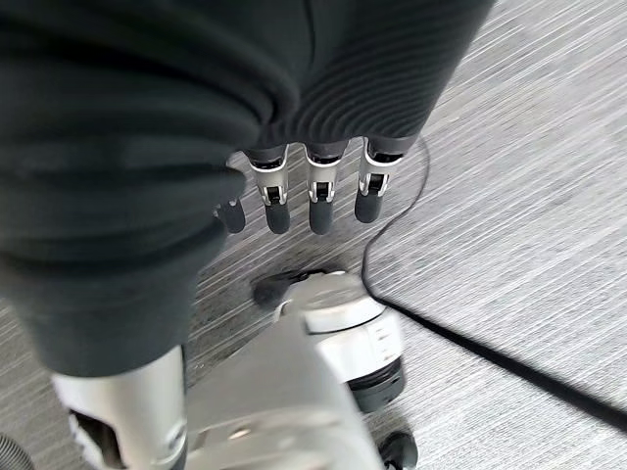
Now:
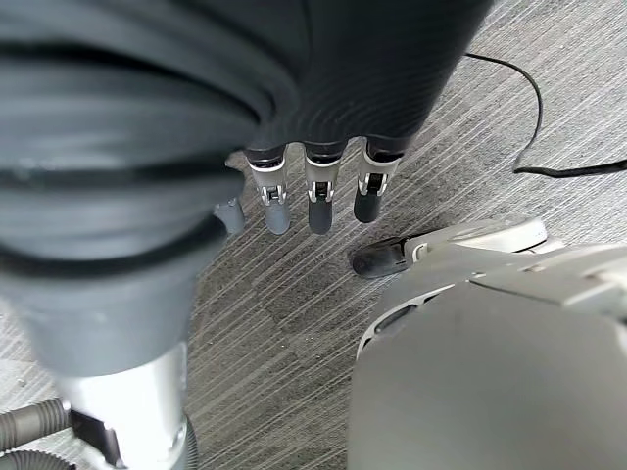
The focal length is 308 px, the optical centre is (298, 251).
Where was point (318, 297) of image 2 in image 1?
[214, 323]
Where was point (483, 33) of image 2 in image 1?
hidden
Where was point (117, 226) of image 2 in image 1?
on the gripper
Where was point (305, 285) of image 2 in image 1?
[201, 309]
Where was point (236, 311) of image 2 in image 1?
hidden
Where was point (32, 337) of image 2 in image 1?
on the gripper
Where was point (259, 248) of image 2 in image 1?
hidden
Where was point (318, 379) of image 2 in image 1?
hidden
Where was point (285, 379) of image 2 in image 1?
hidden
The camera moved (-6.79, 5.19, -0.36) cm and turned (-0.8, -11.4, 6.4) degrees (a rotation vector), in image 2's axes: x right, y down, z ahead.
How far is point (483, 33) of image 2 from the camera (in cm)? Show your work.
Same point in image 1: hidden, so can't triangulate
Depth by eye ≈ 54.3 cm
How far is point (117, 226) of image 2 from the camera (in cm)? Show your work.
Same point in image 1: it moves with the camera, so can't triangulate
Depth by eye ≈ 4.7 cm
